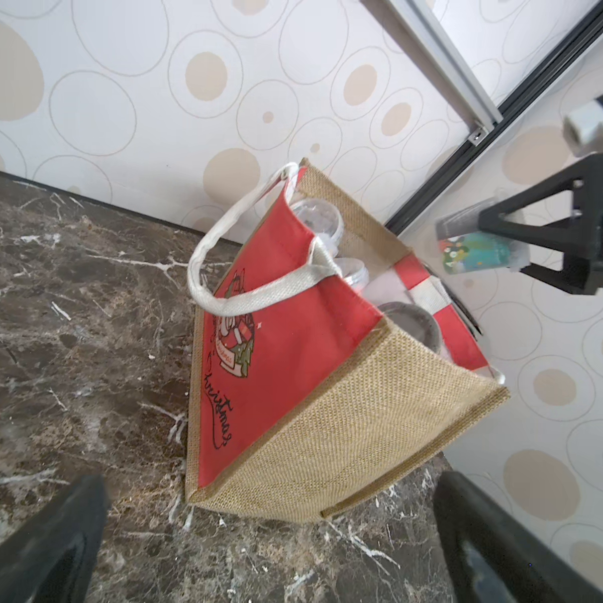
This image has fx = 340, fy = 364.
Query: Do we move right or left to line up with the bag at 324,400?
Result: Hmm, right.
Query: I need the approach-axis distance from the fingertips to the bag at 324,400.
Result: The bag at 324,400 is 4.9 in ahead.
Query: Quick one: fingertip distance to the white handle at 321,267?
Result: I estimate 6.2 in.
